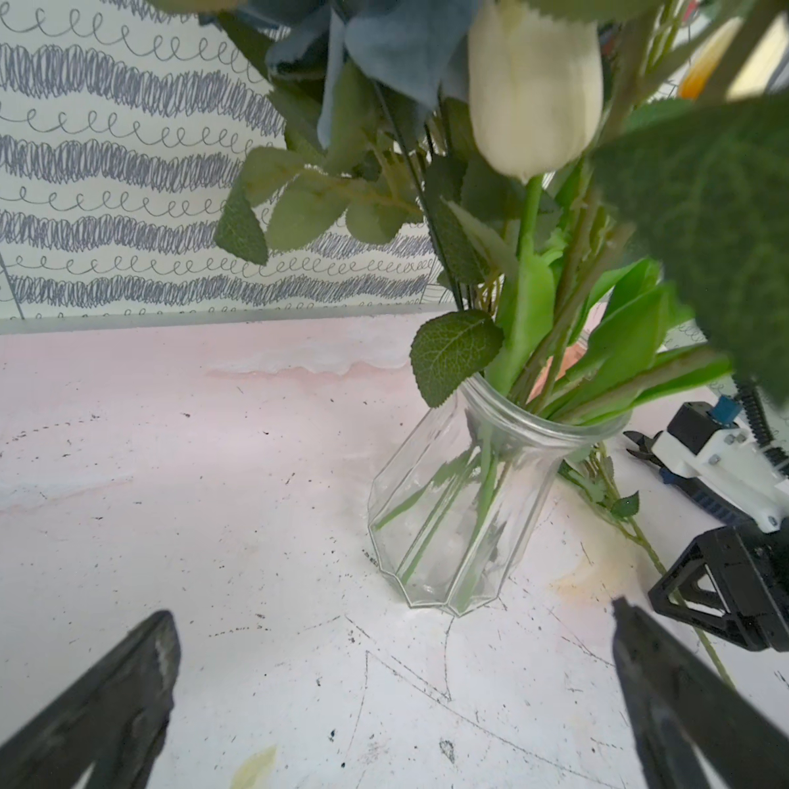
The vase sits 25.1 centimetres from the camera.
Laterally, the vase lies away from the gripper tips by 3.6 centimetres to the right.
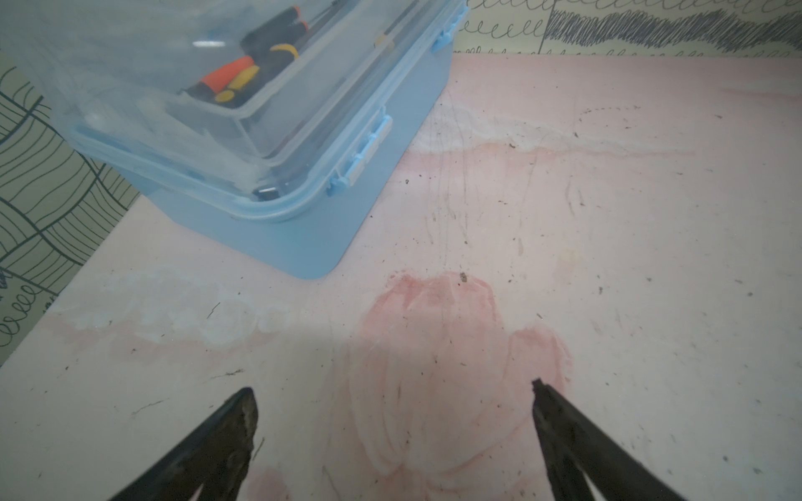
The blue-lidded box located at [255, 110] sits 10.6 centimetres from the camera.
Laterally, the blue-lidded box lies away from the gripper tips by 5.3 centimetres to the left.
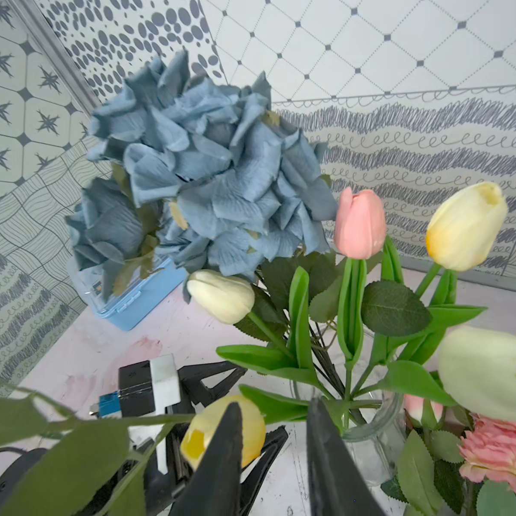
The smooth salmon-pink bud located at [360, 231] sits 18.2 centimetres from the camera.
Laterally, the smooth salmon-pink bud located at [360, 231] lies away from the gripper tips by 5.6 centimetres to the right.
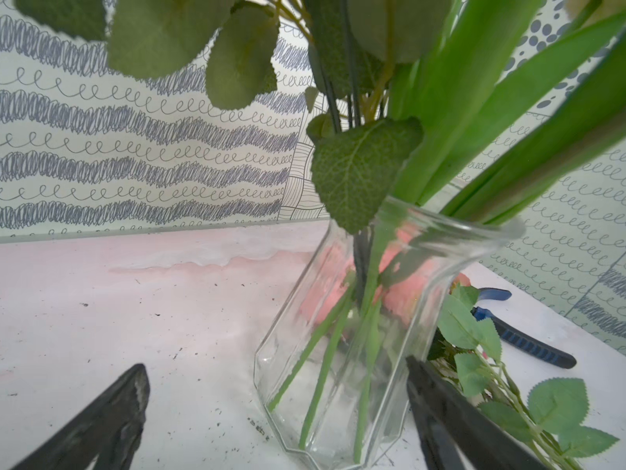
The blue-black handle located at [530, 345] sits 32.0 centimetres from the camera.
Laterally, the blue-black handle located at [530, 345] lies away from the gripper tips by 30.7 centimetres to the right.
